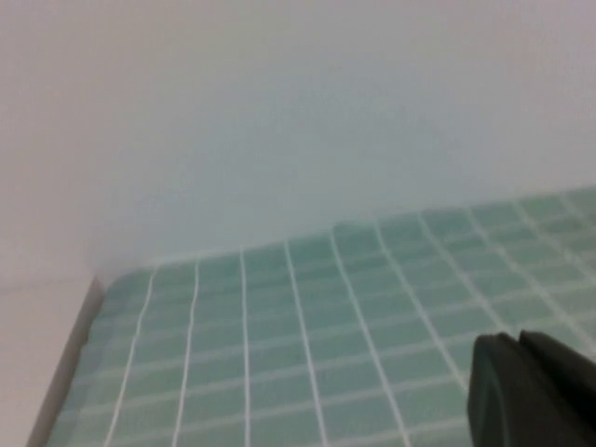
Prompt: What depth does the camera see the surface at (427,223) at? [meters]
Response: 0.611 meters

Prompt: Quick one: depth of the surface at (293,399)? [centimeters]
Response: 40.0 centimeters

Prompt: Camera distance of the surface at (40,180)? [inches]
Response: 22.9 inches

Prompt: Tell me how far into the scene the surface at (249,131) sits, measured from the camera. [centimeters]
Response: 57.3 centimeters

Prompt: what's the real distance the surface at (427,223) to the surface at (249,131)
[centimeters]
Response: 21.4 centimeters

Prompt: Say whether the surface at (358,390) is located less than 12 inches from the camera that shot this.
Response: no

